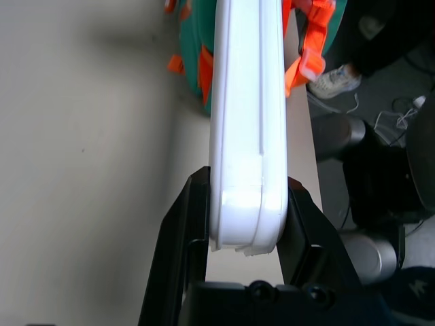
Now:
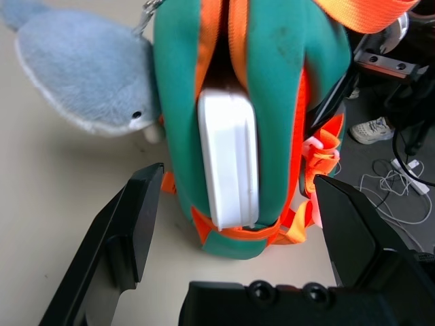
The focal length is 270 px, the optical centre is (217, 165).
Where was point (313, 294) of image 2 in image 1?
on the gripper
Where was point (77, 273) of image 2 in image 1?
on the gripper
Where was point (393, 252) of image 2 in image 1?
on the gripper
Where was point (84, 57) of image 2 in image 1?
out of view
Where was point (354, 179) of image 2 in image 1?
[370, 117]
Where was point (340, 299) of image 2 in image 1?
on the gripper
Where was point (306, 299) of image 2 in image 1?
on the gripper
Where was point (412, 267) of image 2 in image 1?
on the gripper
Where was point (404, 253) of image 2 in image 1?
on the gripper
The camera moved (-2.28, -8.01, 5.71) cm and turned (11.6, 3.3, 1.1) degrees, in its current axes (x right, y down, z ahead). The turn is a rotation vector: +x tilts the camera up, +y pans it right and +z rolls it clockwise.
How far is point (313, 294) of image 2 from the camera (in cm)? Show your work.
Same point in image 1: it moves with the camera, so can't triangulate
Depth by eye ≈ 6.2 cm
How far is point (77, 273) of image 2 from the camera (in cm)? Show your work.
Same point in image 1: it moves with the camera, so can't triangulate
Depth by eye ≈ 6.6 cm
